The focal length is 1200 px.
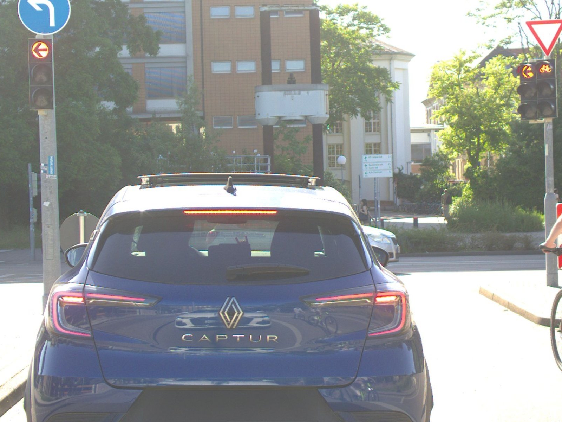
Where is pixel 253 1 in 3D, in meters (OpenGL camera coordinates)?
(-1.82, 13.75, -79.43)

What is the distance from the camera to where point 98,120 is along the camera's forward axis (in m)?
52.7

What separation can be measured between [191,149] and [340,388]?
36419 millimetres

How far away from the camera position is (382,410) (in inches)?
193

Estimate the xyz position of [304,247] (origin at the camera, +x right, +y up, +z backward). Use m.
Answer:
(0.10, -0.15, -4.94)

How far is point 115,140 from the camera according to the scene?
61.2 meters

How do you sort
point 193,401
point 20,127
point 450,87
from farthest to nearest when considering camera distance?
point 450,87
point 20,127
point 193,401

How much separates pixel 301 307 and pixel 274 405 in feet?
1.35

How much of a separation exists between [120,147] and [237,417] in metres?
50.7

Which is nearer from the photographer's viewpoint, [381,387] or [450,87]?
[381,387]

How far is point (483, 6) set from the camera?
6861 cm

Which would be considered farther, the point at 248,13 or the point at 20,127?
the point at 248,13

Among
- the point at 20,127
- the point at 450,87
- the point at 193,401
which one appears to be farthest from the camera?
the point at 450,87

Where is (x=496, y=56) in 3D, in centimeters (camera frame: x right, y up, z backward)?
(1263, 902, -7074)

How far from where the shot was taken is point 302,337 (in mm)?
4893

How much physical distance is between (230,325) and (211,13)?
249ft

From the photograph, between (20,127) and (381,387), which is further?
(20,127)

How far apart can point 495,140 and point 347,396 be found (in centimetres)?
7586

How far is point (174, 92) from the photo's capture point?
7946 centimetres

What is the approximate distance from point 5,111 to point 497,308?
40175 mm

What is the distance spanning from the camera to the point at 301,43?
79.6 metres

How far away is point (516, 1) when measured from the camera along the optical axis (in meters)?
69.5

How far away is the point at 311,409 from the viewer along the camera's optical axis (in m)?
4.91
